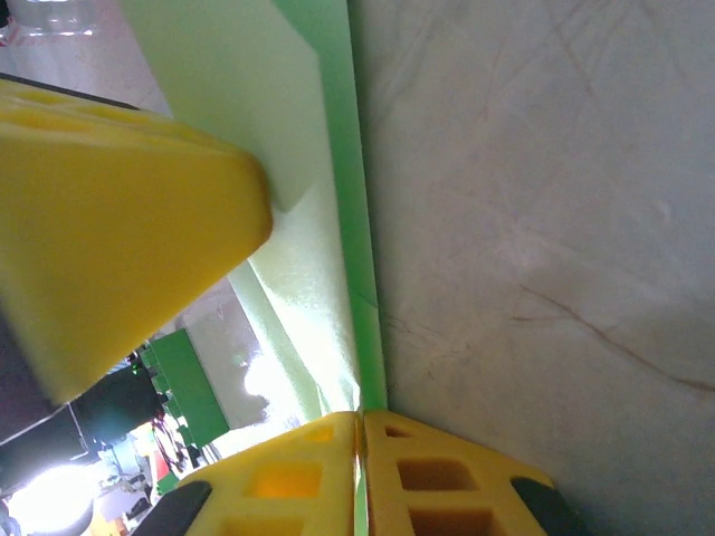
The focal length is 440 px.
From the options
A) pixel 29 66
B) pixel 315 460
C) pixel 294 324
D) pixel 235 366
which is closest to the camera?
pixel 315 460

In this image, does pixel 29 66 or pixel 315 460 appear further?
pixel 29 66

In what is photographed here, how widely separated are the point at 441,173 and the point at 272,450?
5.2cm

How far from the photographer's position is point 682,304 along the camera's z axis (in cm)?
4.1

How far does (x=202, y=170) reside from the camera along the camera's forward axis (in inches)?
2.46

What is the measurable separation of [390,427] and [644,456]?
1.66 inches

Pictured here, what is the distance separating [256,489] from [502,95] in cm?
6.4

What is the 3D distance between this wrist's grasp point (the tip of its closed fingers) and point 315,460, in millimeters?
24

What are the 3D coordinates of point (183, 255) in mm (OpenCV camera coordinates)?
(-24, -2, 63)

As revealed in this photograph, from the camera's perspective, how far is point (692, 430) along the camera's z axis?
4.4cm

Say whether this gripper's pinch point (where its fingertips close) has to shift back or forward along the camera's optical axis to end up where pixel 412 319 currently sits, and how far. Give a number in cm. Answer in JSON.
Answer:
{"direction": "back", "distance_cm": 1.8}

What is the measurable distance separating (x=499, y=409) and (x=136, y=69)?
0.506 ft

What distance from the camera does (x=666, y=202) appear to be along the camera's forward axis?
39mm

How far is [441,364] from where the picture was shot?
0.073 m

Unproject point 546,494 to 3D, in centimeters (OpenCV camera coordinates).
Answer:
(2.6, 3.0, 5.9)

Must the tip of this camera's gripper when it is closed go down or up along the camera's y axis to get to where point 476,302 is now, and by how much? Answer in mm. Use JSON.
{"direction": "up", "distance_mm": 30}

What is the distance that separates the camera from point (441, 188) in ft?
0.195

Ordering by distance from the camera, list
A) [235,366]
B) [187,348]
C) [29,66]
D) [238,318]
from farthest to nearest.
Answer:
[29,66] > [187,348] > [235,366] > [238,318]

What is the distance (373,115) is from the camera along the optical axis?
0.212ft

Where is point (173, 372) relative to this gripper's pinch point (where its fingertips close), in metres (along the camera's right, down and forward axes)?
(-0.098, 0.020, 0.143)

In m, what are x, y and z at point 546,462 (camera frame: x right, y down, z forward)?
(0.028, 0.027, 0.062)

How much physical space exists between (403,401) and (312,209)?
0.137 ft

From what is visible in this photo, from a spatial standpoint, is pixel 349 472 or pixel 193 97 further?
pixel 193 97

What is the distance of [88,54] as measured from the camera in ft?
0.640

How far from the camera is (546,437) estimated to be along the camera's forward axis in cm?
6.0

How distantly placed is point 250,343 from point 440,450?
0.315ft

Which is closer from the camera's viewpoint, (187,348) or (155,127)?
(155,127)
